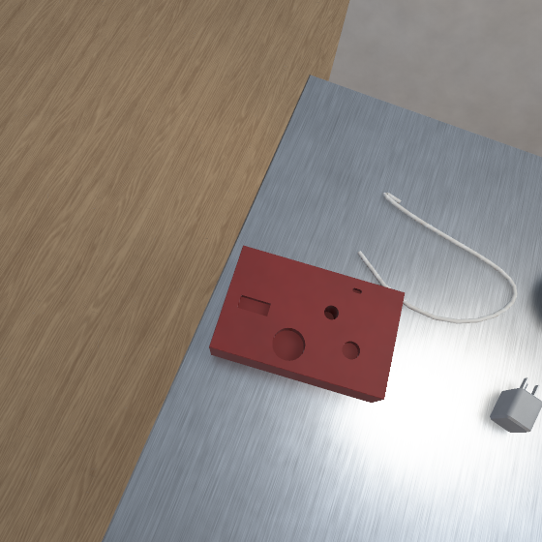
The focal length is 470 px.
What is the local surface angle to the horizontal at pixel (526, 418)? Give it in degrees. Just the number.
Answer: 0
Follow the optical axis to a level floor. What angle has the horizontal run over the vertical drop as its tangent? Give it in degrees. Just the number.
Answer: 20
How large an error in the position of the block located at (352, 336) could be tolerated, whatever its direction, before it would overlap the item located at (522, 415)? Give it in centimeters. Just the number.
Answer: 12.2
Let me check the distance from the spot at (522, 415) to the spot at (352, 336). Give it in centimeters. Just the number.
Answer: 18.1
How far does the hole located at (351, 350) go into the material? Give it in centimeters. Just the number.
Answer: 0.9
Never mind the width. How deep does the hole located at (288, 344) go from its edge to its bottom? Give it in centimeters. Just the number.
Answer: 1.2
